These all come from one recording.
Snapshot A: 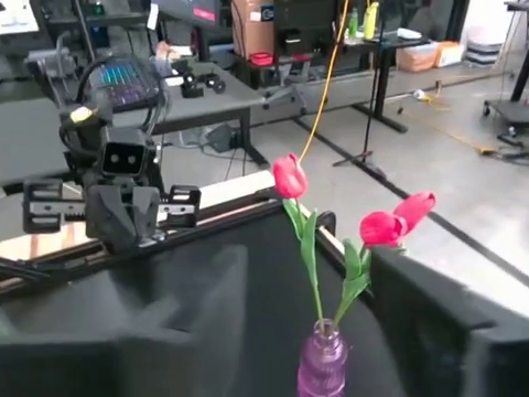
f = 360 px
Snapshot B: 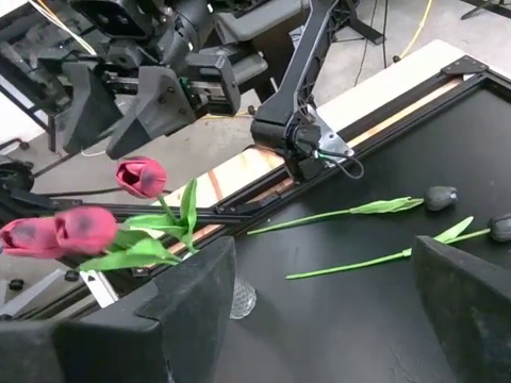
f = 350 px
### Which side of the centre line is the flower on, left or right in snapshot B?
left

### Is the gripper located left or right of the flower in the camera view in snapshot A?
left

